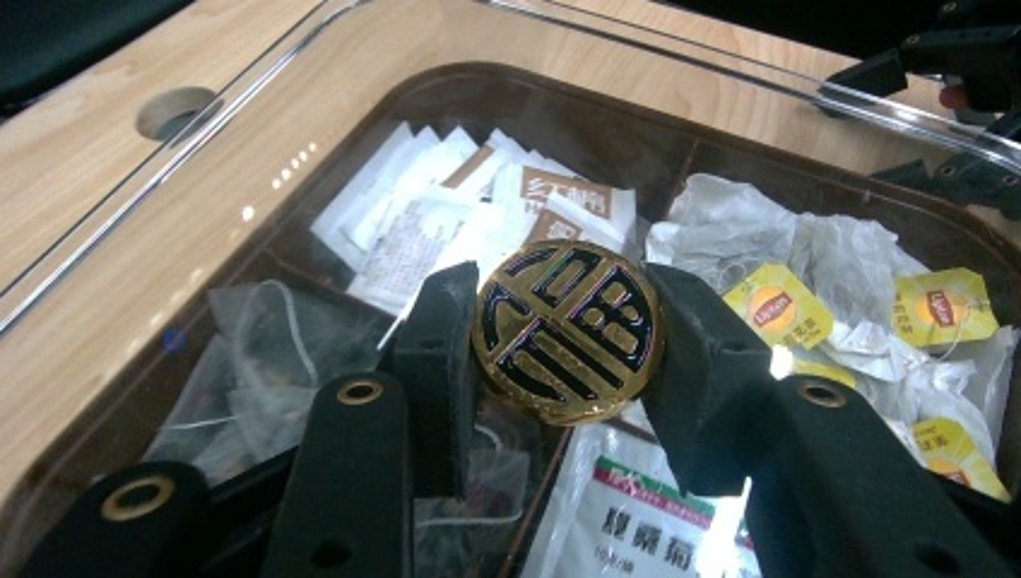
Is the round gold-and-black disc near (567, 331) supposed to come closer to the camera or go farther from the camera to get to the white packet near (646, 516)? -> farther
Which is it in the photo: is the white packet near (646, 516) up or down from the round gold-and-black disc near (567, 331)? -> down
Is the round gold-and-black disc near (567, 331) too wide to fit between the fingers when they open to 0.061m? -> no
